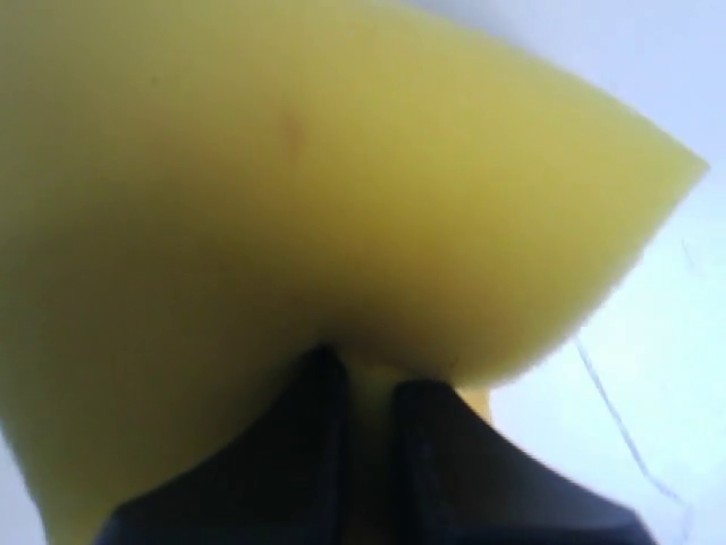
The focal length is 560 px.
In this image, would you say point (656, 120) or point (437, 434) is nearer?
point (437, 434)

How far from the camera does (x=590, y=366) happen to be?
0.139 meters

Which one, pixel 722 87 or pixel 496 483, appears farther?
pixel 722 87

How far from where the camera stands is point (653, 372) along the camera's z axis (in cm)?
13.9

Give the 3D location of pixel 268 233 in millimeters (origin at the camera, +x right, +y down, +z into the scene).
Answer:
(-21, -4, 127)

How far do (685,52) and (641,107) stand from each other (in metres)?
0.013

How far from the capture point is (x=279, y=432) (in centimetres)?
7.8

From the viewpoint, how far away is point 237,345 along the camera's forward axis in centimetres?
13.2

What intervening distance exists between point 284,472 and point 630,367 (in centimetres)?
10.4

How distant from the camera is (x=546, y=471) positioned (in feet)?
0.224

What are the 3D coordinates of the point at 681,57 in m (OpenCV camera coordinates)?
(0.066, -0.040, 0.117)

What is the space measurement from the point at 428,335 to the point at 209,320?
2.02 inches

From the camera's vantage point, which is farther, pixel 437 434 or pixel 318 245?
pixel 318 245

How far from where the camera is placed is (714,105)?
120 millimetres

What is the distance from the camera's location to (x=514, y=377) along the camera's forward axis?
140 mm

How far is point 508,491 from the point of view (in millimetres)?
62

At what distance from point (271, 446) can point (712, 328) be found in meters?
0.114
